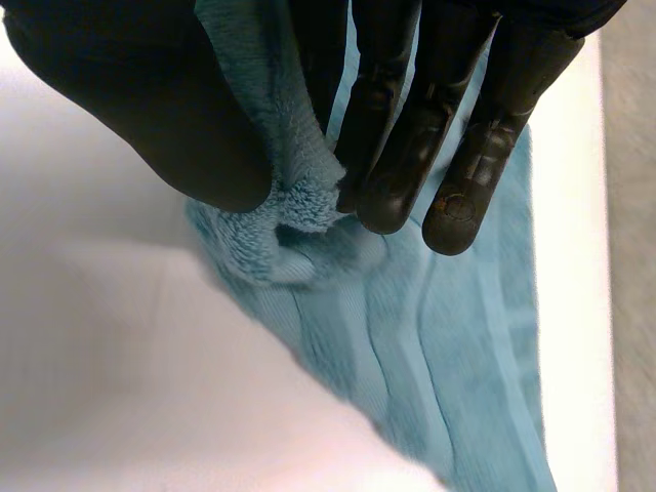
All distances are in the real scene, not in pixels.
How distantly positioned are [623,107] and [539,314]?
0.367 m

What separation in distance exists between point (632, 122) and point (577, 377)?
1.163 ft

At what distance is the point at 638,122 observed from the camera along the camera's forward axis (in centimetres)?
52.7

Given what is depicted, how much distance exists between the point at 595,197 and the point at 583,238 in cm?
7.8

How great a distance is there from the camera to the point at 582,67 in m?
0.529

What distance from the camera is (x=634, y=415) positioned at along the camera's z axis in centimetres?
45.6

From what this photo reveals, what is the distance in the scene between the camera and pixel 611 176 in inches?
21.06

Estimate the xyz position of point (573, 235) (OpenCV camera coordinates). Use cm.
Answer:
(27.8, -0.8, 44.8)

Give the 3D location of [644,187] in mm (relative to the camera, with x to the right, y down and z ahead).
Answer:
(403, -70, 504)

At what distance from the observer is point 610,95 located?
22.09 inches

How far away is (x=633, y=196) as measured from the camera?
51.0 centimetres

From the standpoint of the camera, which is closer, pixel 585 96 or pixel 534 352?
pixel 534 352

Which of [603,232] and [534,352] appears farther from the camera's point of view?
[603,232]

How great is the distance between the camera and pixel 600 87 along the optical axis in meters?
0.567

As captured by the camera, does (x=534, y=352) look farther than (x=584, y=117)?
No

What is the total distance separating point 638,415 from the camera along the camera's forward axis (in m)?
0.455

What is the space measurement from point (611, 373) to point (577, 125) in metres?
0.302
